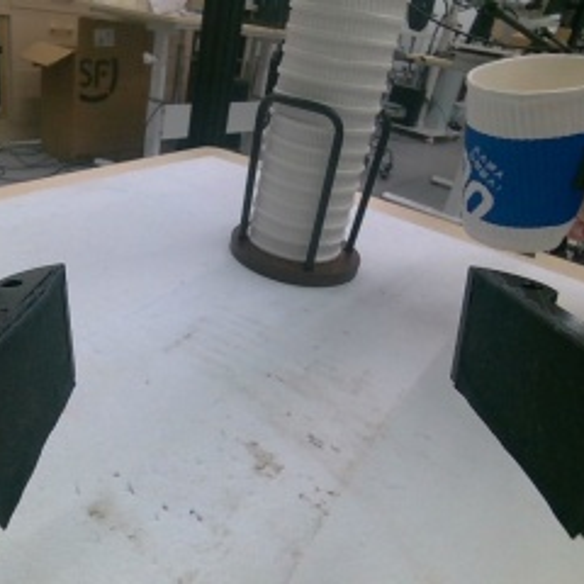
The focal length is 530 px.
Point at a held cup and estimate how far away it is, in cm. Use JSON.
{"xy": [541, 152], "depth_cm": 26.4}
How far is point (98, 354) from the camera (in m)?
0.292
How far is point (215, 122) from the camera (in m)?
1.470
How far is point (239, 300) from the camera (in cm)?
36.8
